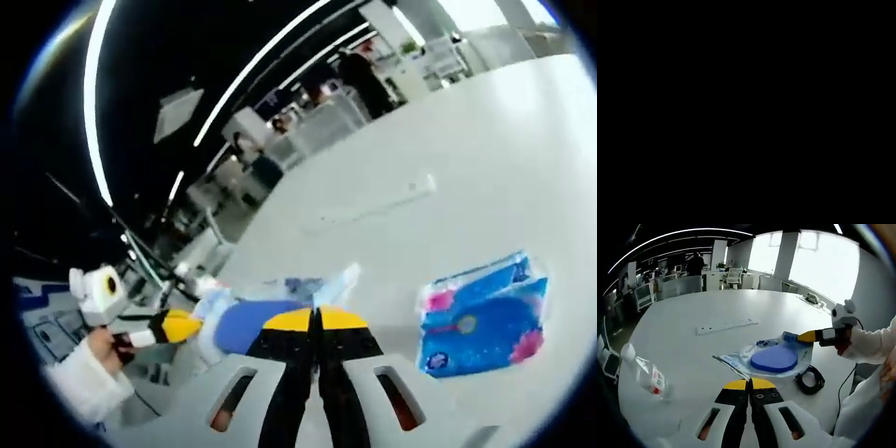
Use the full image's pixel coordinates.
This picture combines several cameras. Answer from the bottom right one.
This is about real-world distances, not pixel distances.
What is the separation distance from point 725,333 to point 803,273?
2633mm

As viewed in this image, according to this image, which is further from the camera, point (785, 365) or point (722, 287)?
point (722, 287)

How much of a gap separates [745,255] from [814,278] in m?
3.562

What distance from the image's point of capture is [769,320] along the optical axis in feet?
1.714

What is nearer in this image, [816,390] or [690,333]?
[816,390]

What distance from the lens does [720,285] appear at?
9.731ft

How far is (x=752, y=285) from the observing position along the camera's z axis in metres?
3.534

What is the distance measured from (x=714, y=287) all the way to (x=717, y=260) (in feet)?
9.673

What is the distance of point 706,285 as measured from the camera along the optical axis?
8.104 feet

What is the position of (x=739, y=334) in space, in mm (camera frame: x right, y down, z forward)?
(-41, -2, 393)

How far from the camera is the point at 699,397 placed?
0.605 feet

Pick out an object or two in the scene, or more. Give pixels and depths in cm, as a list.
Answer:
- blue disc [774,359]: 17.1 cm
- white bench [690,312]: 46.4 cm

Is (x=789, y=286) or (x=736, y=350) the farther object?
(x=789, y=286)

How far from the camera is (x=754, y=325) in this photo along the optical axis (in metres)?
0.459

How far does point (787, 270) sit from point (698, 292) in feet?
8.495

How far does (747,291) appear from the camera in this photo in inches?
36.07

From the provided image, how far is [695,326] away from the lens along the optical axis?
385mm

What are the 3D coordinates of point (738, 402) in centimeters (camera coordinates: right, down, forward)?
(-0.8, 5.0, 6.0)
